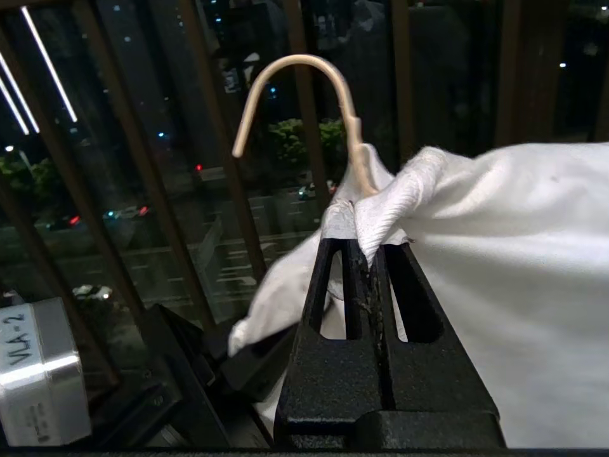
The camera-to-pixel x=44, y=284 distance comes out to 87.0 cm.
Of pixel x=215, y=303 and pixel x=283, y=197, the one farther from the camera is pixel x=215, y=303.
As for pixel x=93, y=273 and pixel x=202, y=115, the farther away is pixel x=93, y=273.
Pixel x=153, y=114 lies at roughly 63.3 cm from the camera.
